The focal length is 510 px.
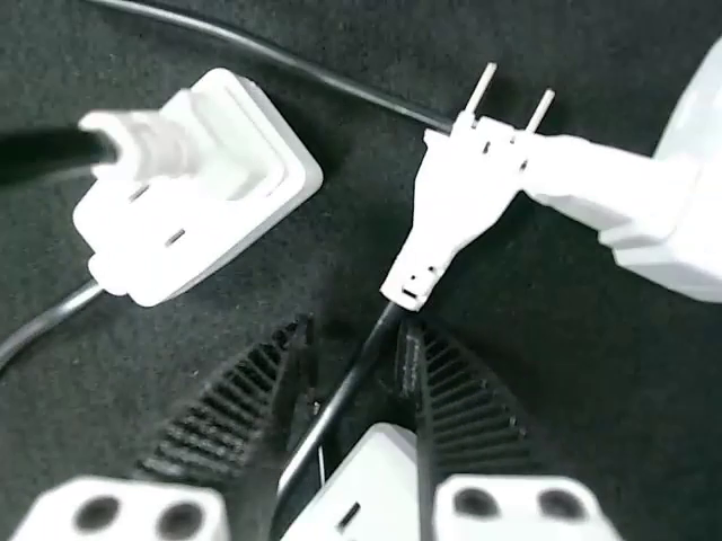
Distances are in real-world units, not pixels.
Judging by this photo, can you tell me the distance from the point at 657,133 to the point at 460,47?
0.042m

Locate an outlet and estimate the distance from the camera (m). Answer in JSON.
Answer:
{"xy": [226, 214], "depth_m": 0.102}

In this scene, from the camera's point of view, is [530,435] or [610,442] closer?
[530,435]

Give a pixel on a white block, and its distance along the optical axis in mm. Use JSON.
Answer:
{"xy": [631, 221], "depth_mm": 83}

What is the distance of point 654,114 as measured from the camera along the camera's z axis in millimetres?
100

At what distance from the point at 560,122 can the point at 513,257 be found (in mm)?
29

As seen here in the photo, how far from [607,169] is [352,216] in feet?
0.173

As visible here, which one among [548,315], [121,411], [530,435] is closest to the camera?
[530,435]

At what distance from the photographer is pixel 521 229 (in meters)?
0.107

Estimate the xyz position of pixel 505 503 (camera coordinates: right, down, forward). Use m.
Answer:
(0.019, 0.034, 0.074)

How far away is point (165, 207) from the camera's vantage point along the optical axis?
10.4 centimetres

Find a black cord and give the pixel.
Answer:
(337, 399)

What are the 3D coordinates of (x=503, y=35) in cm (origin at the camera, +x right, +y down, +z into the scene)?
(2.6, -4.7, 10.2)

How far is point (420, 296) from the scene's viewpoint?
10.5 centimetres

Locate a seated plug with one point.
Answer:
(140, 141)

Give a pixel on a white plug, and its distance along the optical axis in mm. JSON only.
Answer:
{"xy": [457, 210], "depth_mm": 97}

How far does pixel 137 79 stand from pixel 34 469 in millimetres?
107

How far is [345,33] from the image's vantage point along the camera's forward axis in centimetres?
10.7

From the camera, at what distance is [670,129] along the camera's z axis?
9.7 cm

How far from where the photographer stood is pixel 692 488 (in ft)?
0.361

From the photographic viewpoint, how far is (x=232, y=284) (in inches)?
4.73

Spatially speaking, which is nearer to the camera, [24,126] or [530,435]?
[530,435]
